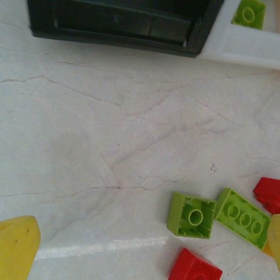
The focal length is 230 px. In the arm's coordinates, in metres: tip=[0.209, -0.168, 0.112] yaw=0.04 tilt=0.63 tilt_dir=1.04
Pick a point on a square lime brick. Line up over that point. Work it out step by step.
Square lime brick: at (192, 215)
Where the gripper would land: (108, 192)
Gap right in the image ≈ 0.067 m
Gap up in the image ≈ -0.022 m
Image right, in the arm's axes = (cos(yaw), sin(yaw)) = (cos(0.04), sin(0.04)) = (0.999, 0.040)
Image up, in the arm's axes = (-sin(yaw), cos(yaw)) = (-0.040, 0.999)
Move = gap right · image right + gap up · image up = 0.067 · (0.999, 0.040) + (-0.022) · (-0.040, 0.999) = (0.068, -0.019) m
New position = tip + move = (0.209, -0.168) + (0.068, -0.019) = (0.277, -0.187) m
Distance to move = √(0.068² + (-0.019)²) = 0.071 m
Lined up to begin with (within 0.02 m)? 0.071 ≥ 0.02, so no
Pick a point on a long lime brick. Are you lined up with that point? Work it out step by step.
Long lime brick: at (242, 217)
Where the gripper would land: (108, 192)
Gap right in the image ≈ 0.124 m
Gap up in the image ≈ -0.030 m
Image right, in the arm's axes = (cos(yaw), sin(yaw)) = (cos(0.04), sin(0.04)) = (0.999, 0.040)
Image up, in the arm's axes = (-sin(yaw), cos(yaw)) = (-0.040, 0.999)
Move = gap right · image right + gap up · image up = 0.124 · (0.999, 0.040) + (-0.030) · (-0.040, 0.999) = (0.125, -0.025) m
New position = tip + move = (0.209, -0.168) + (0.125, -0.025) = (0.334, -0.193) m
Distance to move = √(0.125² + (-0.025)²) = 0.127 m
Lined up (within 0.02 m)? 0.127 ≥ 0.02, so no
